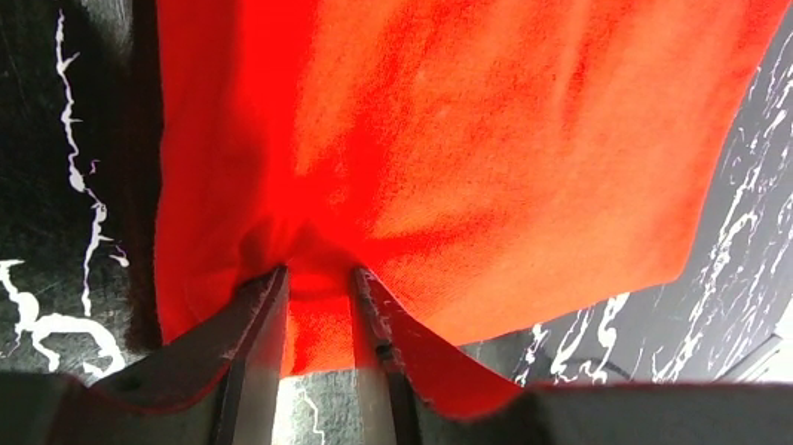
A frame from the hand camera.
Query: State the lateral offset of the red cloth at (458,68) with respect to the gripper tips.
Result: Right by 40 mm.
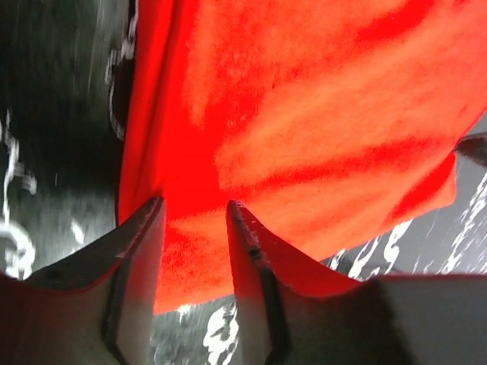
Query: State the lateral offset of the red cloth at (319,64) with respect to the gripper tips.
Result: Right by 53 mm.
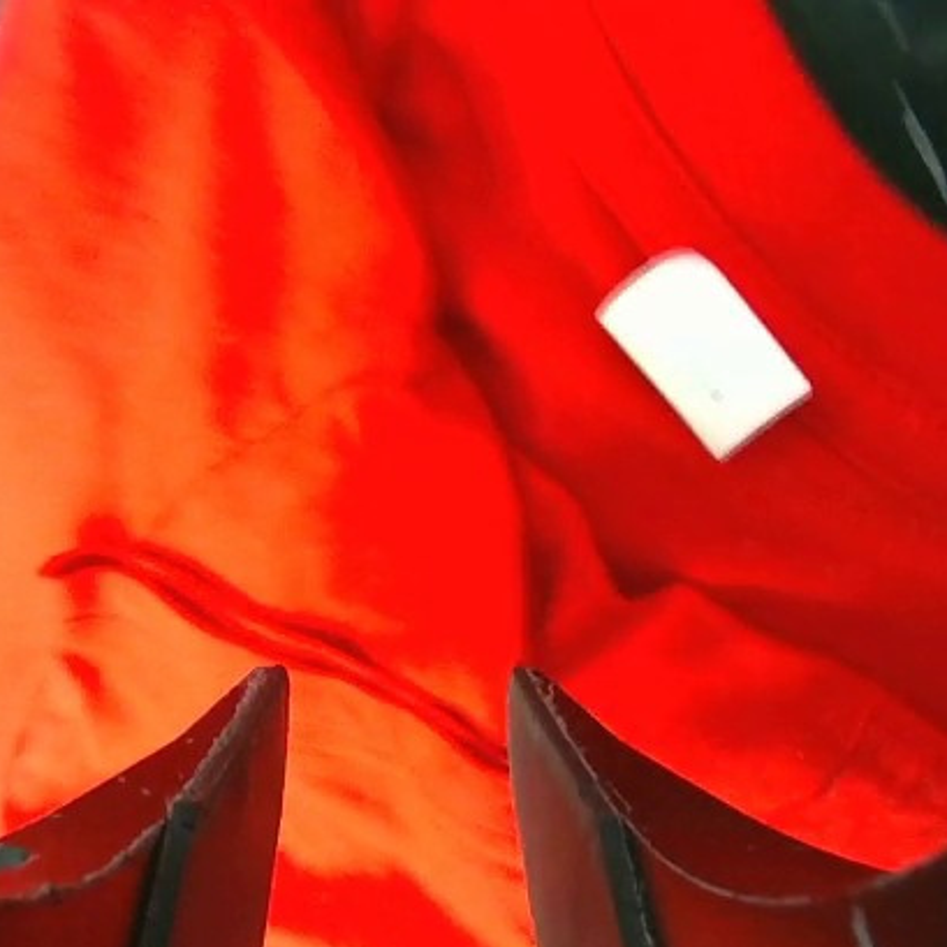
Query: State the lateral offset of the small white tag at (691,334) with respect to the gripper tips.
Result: Right by 41 mm.
